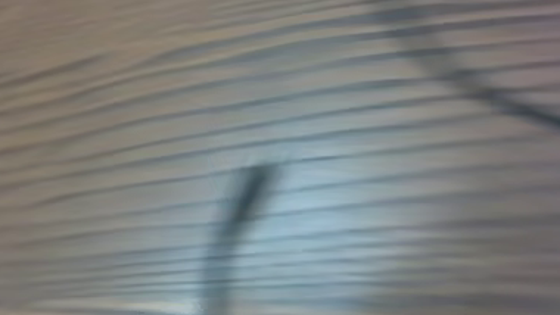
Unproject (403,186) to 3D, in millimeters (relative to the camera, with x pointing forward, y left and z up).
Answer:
(198, -47, -12)

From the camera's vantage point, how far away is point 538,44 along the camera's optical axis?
0.204m

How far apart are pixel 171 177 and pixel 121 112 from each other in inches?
1.65

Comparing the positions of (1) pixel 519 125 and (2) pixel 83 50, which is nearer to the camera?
(1) pixel 519 125

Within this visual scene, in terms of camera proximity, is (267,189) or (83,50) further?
(83,50)

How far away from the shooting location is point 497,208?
7.55 inches

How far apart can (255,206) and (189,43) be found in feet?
0.276

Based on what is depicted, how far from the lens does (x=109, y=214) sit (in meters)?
0.210

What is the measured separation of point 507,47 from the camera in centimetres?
20.5

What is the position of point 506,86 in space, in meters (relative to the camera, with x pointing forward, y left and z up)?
(0.202, -0.086, 0.027)

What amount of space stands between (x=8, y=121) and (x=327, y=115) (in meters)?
0.160

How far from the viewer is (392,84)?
8.17 inches

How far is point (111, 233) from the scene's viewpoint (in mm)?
208

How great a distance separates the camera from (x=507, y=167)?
0.194 meters

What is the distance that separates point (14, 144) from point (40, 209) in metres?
0.038

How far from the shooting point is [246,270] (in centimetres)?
19.7

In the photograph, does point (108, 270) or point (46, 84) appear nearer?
point (108, 270)

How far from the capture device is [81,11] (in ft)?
0.777

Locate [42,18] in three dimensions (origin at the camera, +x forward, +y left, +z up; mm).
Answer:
(239, 125, 74)

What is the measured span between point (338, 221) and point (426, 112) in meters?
0.056
